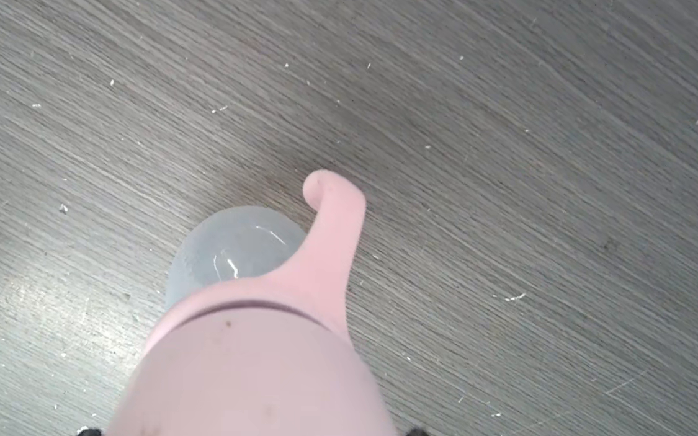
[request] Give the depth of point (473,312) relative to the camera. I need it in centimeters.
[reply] Approximately 27.2 cm
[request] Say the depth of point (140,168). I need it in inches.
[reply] Approximately 8.4 in
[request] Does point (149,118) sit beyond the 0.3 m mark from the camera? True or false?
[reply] False
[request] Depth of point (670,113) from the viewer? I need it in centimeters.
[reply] Approximately 27.5 cm
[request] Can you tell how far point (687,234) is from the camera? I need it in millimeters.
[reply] Approximately 291 mm
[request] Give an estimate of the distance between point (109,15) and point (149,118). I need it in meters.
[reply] Approximately 0.053 m
